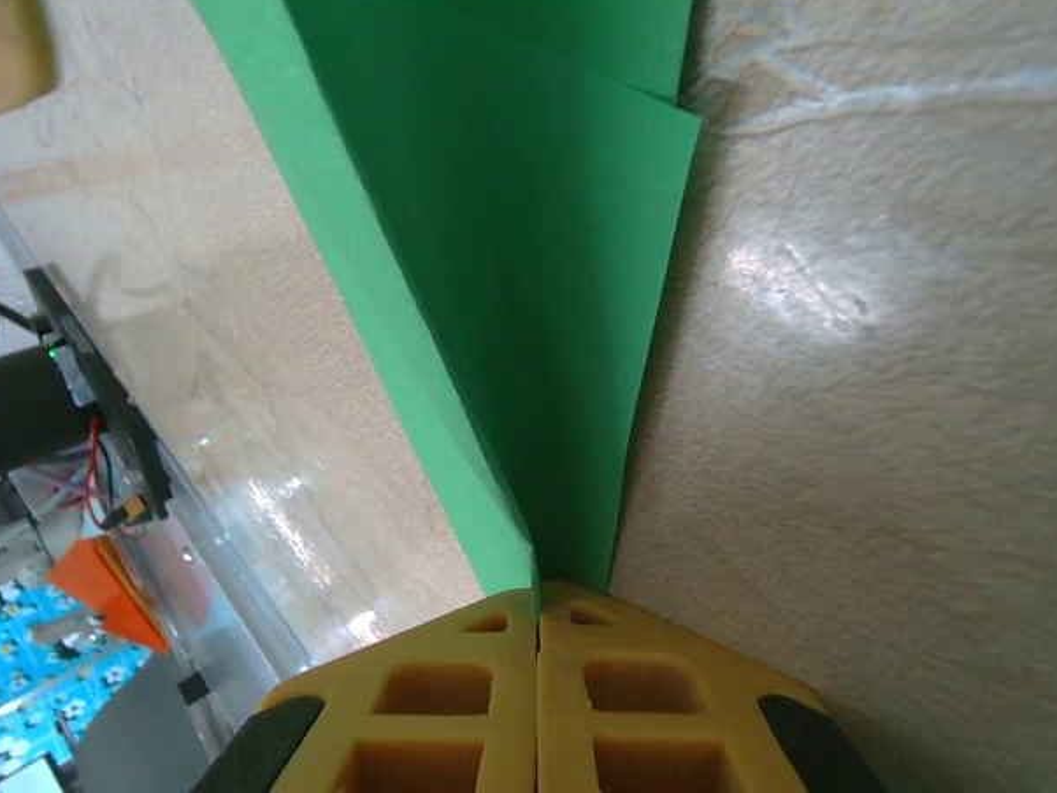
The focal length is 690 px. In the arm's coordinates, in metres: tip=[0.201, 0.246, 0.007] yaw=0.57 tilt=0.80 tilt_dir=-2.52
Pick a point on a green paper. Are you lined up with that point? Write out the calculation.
Green paper: pixel (485, 188)
Spot straight below the gripper: (553, 609)
Error right in the image ~ -0.006 m
Error up in the image ~ 0.057 m
Image right, in the arm's axes = (cos(yaw), sin(yaw)) = (cos(0.57), sin(0.57)) = (0.842, 0.540)
Image up, in the arm's axes = (-sin(yaw), cos(yaw)) = (-0.540, 0.842)
Move = error right * image right + error up * image up = -0.006 * (0.842, 0.540) + 0.057 * (-0.540, 0.842) = (-0.036, 0.045) m
Target = tip + move = (0.201, 0.246) + (-0.036, 0.045) = (0.165, 0.291) m
Distance to move = sqrt((-0.036)**2 + 0.045**2) = 0.058 m
Lined up (within 0.02 m)? 0.058 >= 0.02, so no
